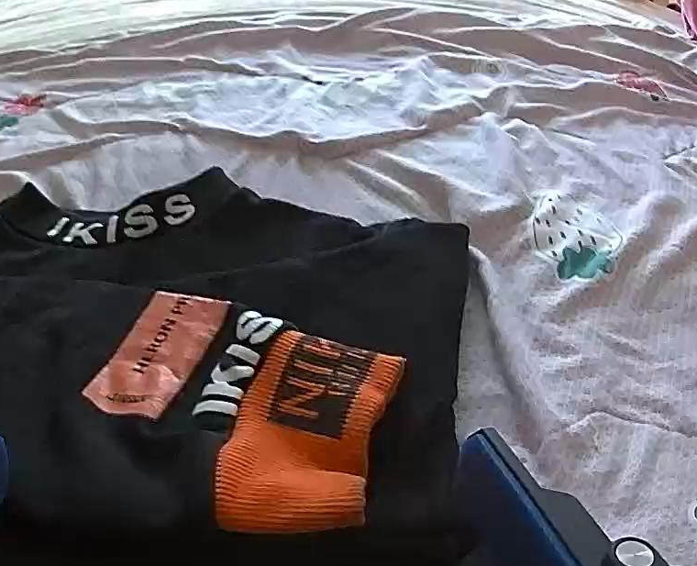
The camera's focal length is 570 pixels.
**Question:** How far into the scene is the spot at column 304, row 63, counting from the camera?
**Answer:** 0.492 meters

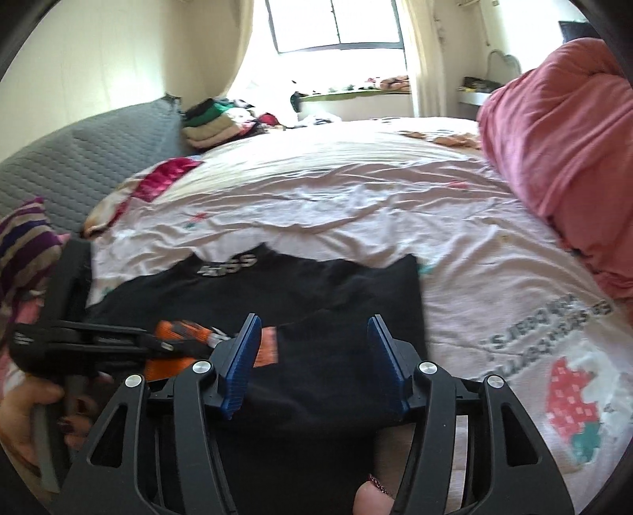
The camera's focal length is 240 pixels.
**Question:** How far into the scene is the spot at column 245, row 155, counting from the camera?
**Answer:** 1.059 meters

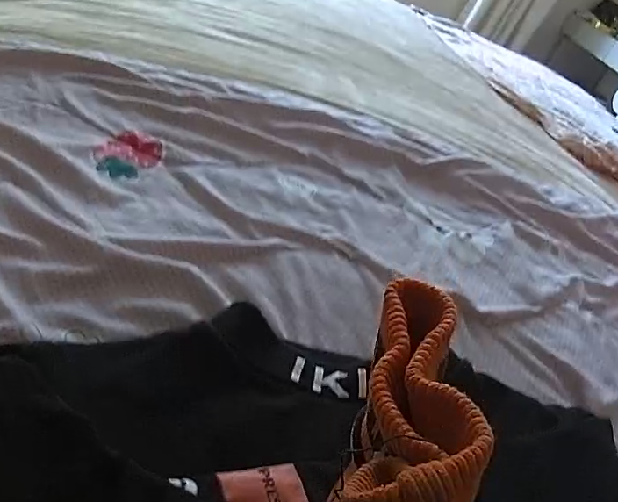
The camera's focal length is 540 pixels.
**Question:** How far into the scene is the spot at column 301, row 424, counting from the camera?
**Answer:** 0.281 meters

